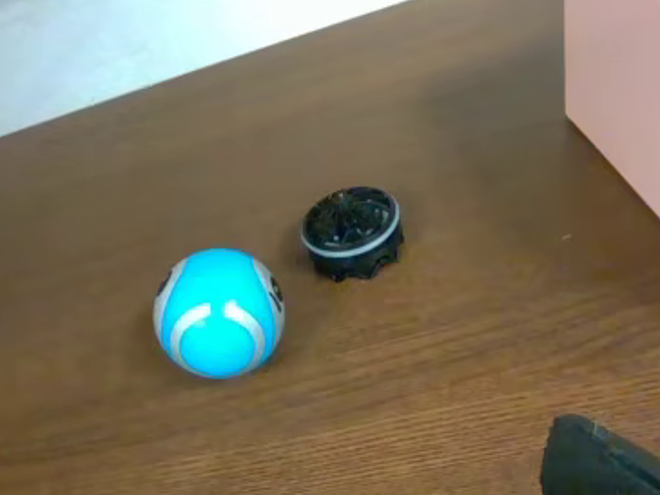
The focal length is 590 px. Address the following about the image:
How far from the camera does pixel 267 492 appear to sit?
0.768ft

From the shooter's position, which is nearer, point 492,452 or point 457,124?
point 492,452

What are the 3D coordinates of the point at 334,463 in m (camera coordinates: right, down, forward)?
(0.001, 0.086, 0.237)

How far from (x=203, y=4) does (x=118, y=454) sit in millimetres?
427

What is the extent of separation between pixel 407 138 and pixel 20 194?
333mm

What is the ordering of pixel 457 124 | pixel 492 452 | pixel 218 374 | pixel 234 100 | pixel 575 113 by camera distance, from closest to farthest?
pixel 492 452 < pixel 218 374 < pixel 575 113 < pixel 457 124 < pixel 234 100

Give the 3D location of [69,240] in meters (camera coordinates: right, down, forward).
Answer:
(-0.190, -0.005, 0.411)

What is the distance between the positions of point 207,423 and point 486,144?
22.9cm

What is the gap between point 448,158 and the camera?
364 mm

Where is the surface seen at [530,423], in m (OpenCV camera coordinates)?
(0.075, 0.066, 0.231)

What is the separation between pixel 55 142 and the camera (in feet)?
1.800

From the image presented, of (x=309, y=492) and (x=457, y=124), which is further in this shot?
(x=457, y=124)

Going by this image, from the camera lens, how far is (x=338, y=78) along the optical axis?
1.578 feet

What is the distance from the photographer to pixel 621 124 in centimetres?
30.0

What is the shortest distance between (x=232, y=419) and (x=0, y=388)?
15.1 centimetres

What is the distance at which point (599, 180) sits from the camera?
1.043 ft

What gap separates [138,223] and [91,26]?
257 millimetres

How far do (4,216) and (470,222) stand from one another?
37.6 centimetres

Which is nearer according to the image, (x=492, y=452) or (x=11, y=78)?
(x=492, y=452)

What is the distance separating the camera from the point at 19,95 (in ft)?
1.888

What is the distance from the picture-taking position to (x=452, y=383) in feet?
0.824

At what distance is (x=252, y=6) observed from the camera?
548 millimetres

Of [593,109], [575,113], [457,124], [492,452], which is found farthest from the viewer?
[457,124]
